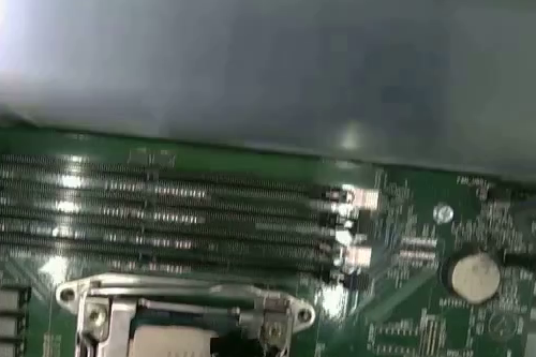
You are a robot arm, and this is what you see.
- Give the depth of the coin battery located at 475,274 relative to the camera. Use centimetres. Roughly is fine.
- It's about 17 centimetres away.
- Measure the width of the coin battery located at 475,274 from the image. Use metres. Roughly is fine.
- I'd estimate 0.02 metres.
